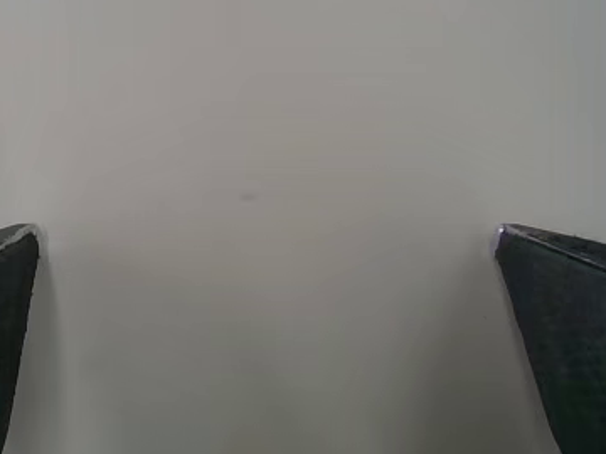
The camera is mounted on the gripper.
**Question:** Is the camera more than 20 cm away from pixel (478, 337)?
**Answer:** No

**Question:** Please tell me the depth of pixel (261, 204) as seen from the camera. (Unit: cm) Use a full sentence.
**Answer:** The depth of pixel (261, 204) is 10.8 cm.

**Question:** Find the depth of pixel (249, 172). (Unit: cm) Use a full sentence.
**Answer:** In this image, the depth of pixel (249, 172) is roughly 11.0 cm.

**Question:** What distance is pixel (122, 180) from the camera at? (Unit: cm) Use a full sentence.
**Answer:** From where the picture was taken, pixel (122, 180) is about 10.7 cm away.

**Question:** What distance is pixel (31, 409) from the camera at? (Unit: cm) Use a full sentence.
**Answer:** From where the picture was taken, pixel (31, 409) is about 9.3 cm away.

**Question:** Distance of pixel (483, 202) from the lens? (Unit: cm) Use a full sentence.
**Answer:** From the look of it, pixel (483, 202) is 11.2 cm from the camera.

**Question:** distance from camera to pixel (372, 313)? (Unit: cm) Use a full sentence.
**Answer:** The distance from the camera to pixel (372, 313) is 10.2 cm.

